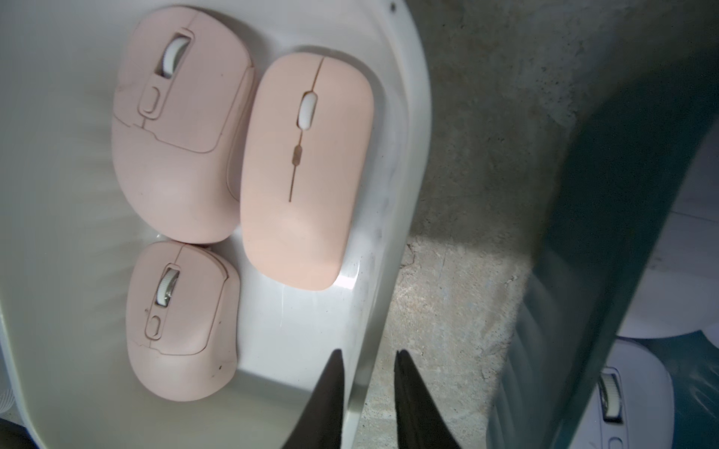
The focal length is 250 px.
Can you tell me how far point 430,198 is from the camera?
0.446 feet

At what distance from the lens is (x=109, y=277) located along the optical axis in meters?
0.156

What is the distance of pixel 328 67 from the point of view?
112mm

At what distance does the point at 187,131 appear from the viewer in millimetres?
113

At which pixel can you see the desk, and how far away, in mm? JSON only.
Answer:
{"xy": [466, 194], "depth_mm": 133}

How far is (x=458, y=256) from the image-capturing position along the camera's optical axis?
0.464ft

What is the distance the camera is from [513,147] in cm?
12.5

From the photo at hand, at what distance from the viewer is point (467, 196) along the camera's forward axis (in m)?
0.133

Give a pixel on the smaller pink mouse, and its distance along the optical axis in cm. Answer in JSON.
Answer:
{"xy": [181, 322], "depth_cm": 14.3}

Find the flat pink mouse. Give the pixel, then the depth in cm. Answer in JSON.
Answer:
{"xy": [307, 174], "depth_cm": 11.4}

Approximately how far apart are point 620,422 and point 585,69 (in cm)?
14.8

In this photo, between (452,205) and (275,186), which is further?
(452,205)

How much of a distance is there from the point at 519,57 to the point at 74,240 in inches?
9.61

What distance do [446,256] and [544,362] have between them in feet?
0.195

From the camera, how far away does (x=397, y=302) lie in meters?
0.154

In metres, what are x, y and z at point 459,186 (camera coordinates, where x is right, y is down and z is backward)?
(0.050, -0.018, -0.133)

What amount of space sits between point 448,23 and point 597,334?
0.420 ft

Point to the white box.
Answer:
(404, 116)

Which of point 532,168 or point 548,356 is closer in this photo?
point 548,356

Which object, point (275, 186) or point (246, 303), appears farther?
point (246, 303)

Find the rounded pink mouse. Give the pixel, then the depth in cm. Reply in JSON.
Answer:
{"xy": [179, 128], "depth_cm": 11.2}

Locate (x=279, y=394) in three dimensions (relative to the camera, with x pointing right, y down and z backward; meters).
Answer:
(-0.061, 0.116, -0.182)
